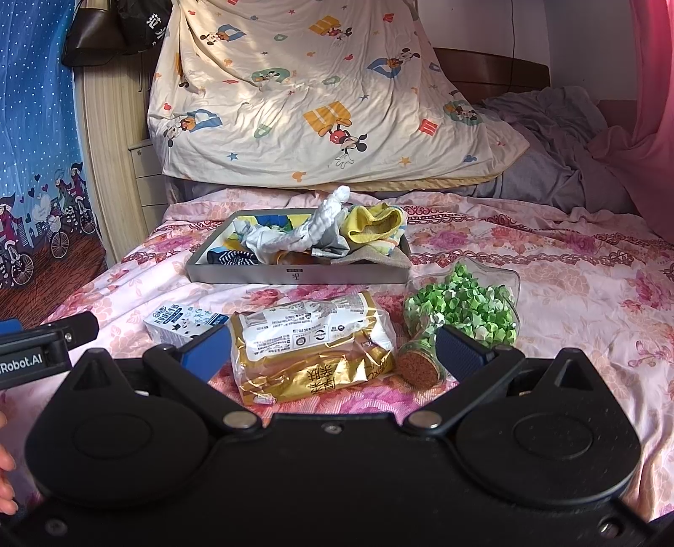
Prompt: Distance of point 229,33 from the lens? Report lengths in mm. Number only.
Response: 1018

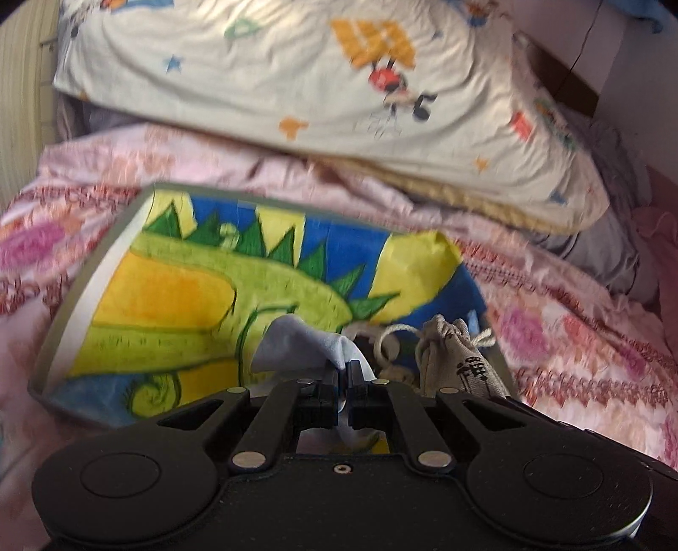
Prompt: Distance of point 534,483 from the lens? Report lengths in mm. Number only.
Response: 46

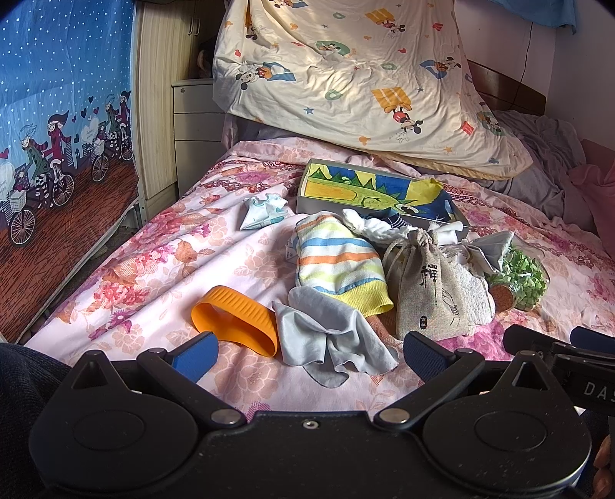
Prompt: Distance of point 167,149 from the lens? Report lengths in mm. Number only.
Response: 1152

